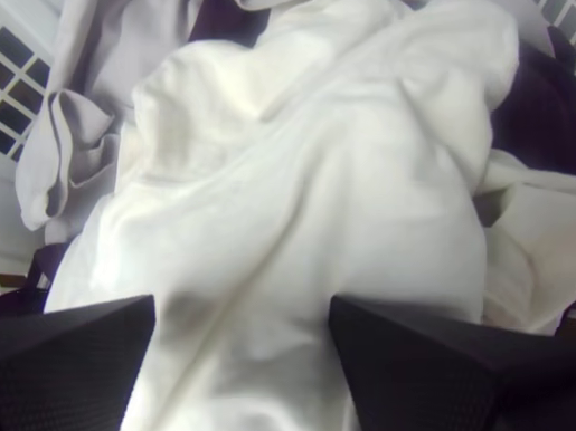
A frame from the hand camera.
In camera coordinates, point (49, 3) has a depth of 19.2 cm.
The difference in camera distance, point (141, 40) minus point (383, 352), is 14.4 cm.
The camera is separated from point (137, 7) by 22.4 cm.
The image puts point (111, 116) at a depth of 22.7 cm.
Along the camera's viewing axis, point (0, 212) is 25.1 cm out.
